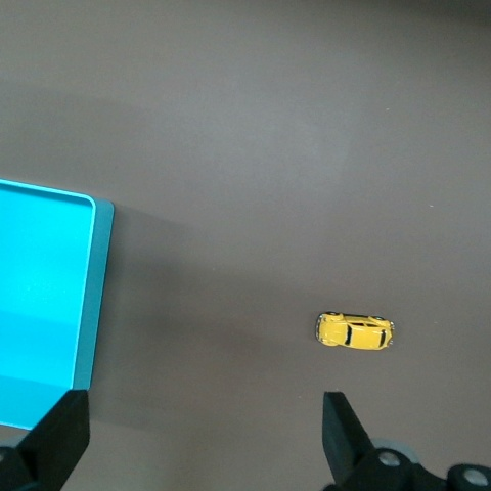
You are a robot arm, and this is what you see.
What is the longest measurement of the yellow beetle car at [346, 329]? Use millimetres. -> Approximately 108 mm.
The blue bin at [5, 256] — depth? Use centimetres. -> Depth: 59.3 cm.
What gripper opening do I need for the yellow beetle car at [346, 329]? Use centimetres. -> 4.6 cm wide.
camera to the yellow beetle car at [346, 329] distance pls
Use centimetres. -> 56.1 cm from the camera.
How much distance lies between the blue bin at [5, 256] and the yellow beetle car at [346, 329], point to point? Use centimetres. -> Roughly 51.5 cm.
